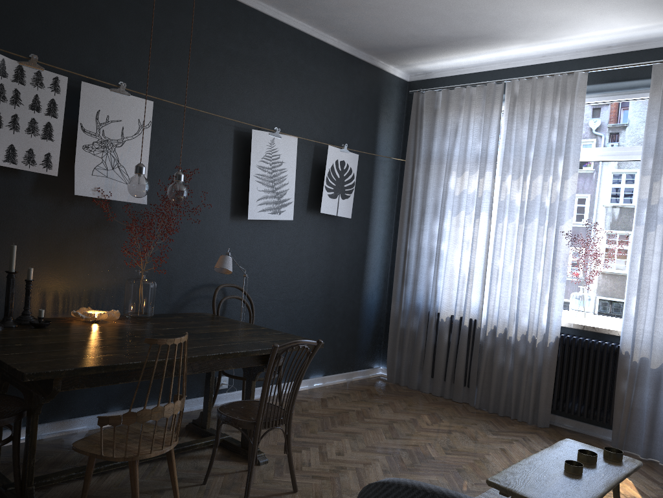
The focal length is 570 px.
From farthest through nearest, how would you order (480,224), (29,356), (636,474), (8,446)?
1. (480,224)
2. (636,474)
3. (8,446)
4. (29,356)

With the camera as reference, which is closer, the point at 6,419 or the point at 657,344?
the point at 6,419

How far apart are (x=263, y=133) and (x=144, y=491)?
2.57m

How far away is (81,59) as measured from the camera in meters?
3.34

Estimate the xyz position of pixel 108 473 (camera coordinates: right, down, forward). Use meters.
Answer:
(-1.15, 1.11, 2.96)

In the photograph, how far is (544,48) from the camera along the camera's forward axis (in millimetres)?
4628

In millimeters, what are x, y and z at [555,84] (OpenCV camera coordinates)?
(1758, -1362, 4513)

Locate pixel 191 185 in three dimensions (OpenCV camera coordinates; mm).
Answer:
(-965, -500, 3971)

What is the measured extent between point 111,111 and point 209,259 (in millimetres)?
1218

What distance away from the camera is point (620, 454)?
7.42 ft

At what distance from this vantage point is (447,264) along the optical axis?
16.8 ft

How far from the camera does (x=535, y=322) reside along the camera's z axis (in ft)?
15.0

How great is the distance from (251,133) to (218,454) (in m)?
2.29

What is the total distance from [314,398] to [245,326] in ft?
4.68

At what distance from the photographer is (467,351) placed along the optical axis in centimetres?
500

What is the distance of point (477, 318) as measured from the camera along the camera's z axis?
494 cm

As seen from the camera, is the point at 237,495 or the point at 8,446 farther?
the point at 8,446

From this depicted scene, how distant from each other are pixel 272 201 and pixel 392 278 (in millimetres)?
1830

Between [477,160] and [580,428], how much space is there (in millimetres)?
2345

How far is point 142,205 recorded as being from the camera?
371 centimetres

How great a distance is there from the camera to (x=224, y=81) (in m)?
4.10

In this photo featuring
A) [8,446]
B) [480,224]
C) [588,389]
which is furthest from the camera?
[480,224]
